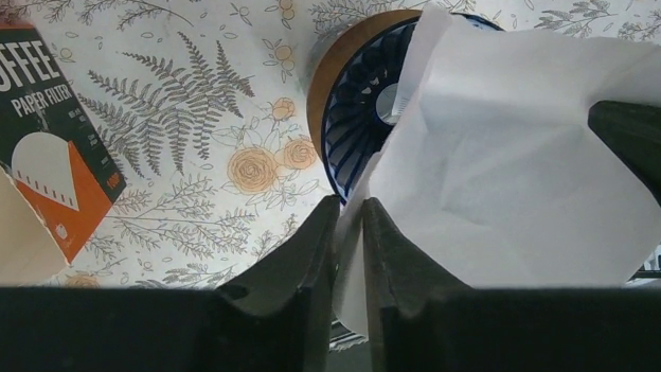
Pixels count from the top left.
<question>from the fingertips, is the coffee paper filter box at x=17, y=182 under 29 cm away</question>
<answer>Yes</answer>
